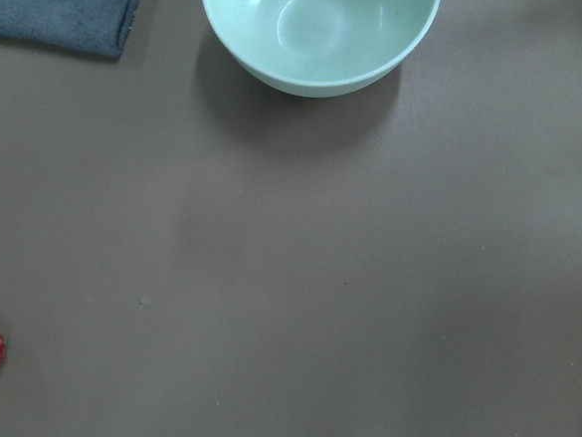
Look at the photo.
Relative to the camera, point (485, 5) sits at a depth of 311 millimeters.
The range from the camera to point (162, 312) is 286 millimeters.
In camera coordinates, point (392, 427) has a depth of 272 millimeters.
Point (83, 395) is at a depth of 279 millimeters.
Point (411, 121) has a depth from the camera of 300 millimeters.
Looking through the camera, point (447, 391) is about 274 millimeters away.
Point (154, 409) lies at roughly 277 millimeters from the camera.
